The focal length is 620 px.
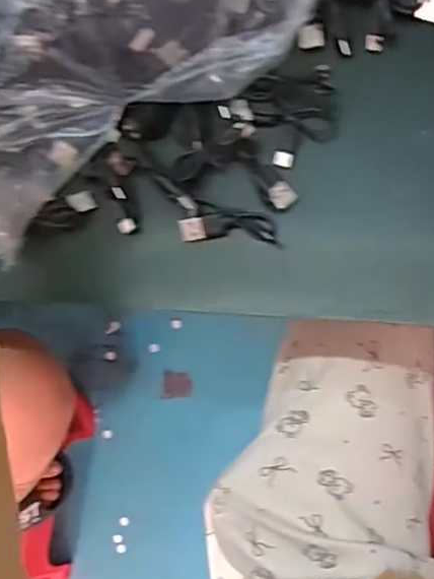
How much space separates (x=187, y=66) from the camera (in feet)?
1.181

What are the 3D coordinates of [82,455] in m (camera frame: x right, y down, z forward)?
(-0.249, 0.315, 1.164)

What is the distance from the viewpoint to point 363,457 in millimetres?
456

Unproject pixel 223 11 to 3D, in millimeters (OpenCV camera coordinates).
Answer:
(6, -148, 363)

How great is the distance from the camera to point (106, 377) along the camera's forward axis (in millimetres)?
1199

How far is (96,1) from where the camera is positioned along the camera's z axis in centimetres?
33.7

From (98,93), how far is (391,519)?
357 millimetres

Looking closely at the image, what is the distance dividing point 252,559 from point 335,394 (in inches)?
5.55

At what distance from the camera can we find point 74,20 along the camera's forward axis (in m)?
0.342

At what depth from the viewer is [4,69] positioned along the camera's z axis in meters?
0.354

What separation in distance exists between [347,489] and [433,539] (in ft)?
0.435

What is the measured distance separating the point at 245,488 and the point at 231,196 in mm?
230

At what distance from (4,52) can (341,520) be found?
361 mm

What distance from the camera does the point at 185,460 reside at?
1.151 meters

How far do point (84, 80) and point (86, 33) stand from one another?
0.025 meters

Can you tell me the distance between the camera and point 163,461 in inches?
45.56

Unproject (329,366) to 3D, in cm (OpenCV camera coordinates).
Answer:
(8.7, 6.0, 46.5)

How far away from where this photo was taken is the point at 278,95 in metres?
0.373
